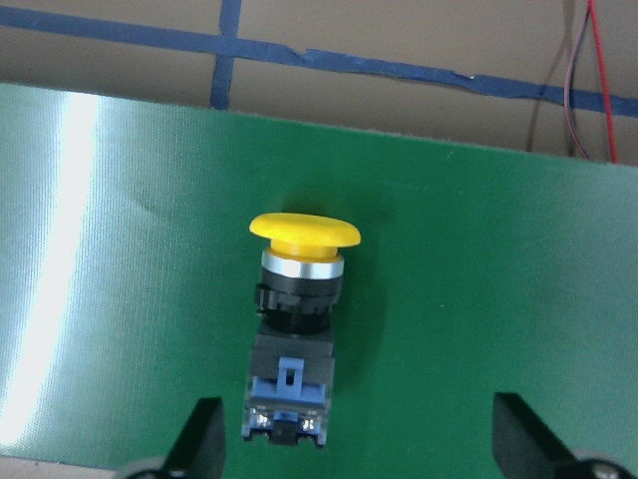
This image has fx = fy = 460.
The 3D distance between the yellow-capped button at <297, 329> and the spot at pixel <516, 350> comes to 9.3 centimetres.
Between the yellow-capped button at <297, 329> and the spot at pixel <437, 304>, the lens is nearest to the yellow-capped button at <297, 329>.
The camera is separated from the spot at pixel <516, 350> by 18.8 centimetres.
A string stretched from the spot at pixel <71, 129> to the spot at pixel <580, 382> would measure 22.5 centimetres.
